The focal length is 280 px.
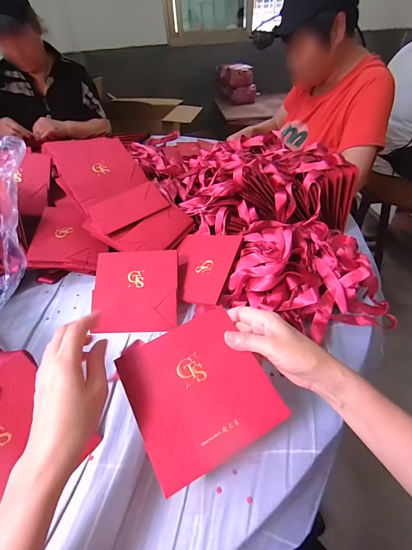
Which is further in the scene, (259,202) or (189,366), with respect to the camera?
(259,202)

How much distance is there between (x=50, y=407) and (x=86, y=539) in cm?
14.3

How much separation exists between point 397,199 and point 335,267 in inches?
45.40

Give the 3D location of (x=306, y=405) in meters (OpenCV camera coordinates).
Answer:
(0.124, 0.162, 0.343)

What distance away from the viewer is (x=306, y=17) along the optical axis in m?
0.656

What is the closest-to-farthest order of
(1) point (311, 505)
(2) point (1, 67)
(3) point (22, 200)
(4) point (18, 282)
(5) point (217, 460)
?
(5) point (217, 460) → (1) point (311, 505) → (4) point (18, 282) → (3) point (22, 200) → (2) point (1, 67)

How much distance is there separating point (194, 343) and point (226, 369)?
0.152 feet

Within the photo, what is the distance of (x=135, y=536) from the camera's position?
10.46 inches

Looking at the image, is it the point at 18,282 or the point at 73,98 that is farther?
the point at 73,98

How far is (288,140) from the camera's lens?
0.931m

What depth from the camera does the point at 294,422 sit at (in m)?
0.331

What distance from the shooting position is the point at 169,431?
0.274 meters

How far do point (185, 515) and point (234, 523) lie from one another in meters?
0.049

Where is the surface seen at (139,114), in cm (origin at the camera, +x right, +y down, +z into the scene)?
(-38.7, -93.6, 161.3)

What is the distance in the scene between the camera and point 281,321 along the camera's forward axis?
0.306 m

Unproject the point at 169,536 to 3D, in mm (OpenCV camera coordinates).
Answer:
(-35, 248, 263)

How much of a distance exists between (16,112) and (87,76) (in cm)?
32.5

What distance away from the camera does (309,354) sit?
0.277 metres

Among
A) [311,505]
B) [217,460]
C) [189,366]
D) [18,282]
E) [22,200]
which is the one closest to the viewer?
[217,460]

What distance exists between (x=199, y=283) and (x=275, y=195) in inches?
8.62

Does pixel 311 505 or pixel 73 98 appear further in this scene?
pixel 73 98

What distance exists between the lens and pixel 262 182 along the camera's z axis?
52.8cm

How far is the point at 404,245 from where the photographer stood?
5.447 ft
